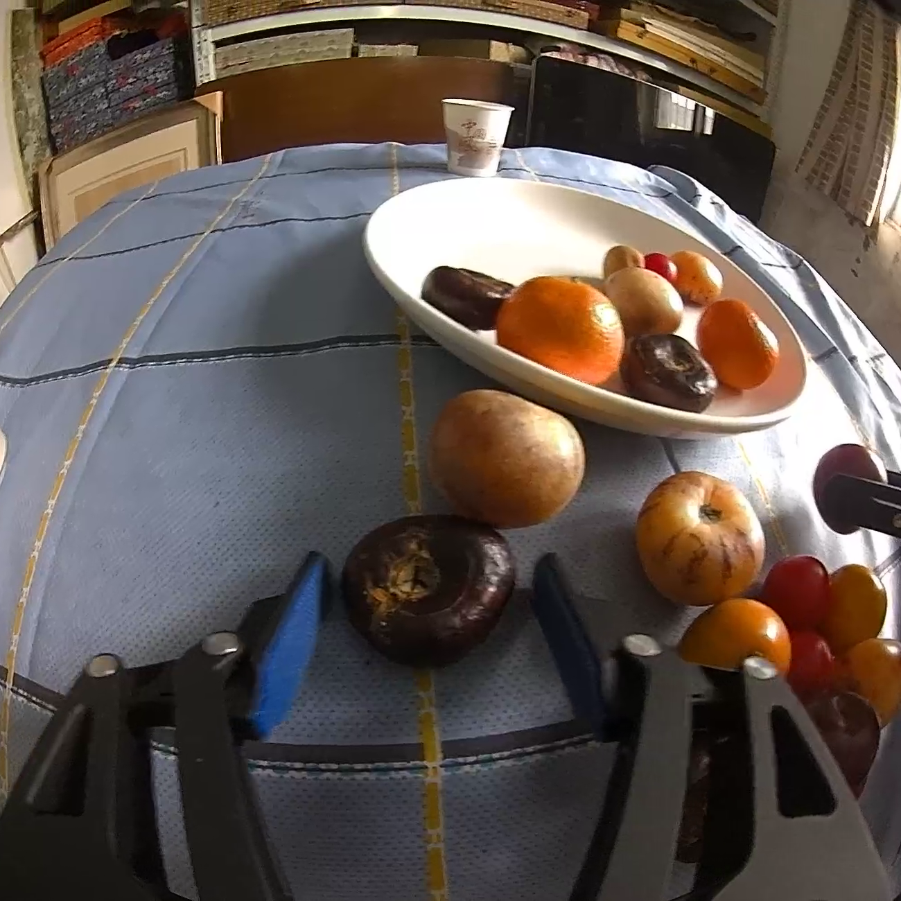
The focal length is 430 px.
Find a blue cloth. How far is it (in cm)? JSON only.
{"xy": [188, 380], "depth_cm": 17.2}
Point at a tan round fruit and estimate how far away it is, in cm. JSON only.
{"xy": [507, 461], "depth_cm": 10.8}
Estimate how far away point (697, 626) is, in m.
0.097
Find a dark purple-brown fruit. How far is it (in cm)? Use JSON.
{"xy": [427, 586], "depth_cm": 10.6}
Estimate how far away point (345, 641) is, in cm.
11.3
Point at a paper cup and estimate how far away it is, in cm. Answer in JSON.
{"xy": [477, 126], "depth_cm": 33.0}
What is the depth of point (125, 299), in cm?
21.6
